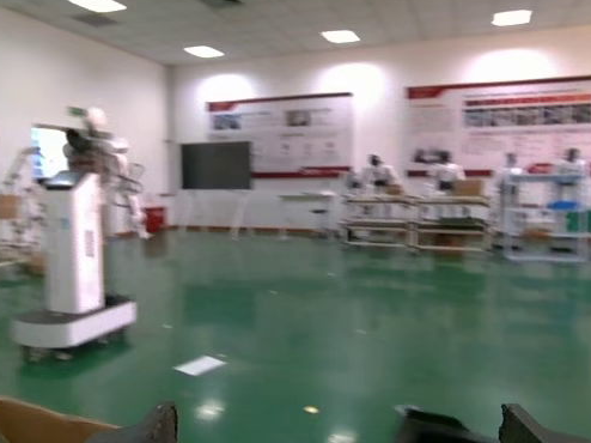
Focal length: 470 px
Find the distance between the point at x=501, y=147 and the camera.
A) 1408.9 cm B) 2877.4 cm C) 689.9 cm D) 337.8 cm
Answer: C
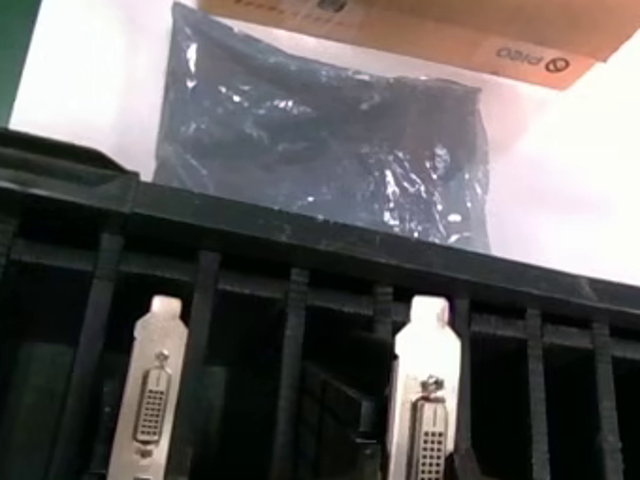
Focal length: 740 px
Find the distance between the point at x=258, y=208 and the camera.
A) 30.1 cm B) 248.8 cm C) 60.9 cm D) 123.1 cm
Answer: A
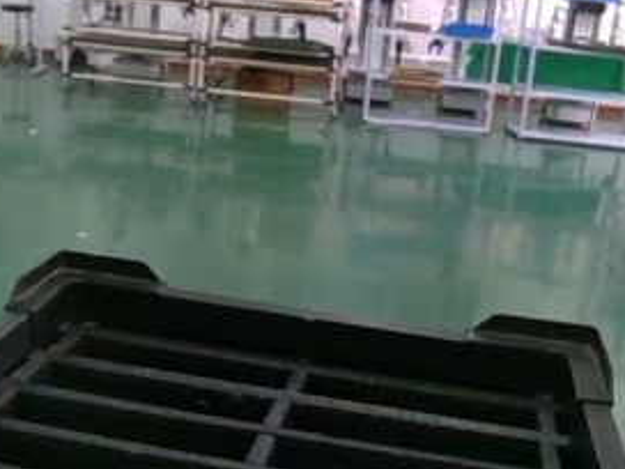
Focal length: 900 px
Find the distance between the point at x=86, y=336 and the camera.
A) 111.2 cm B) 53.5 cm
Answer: B
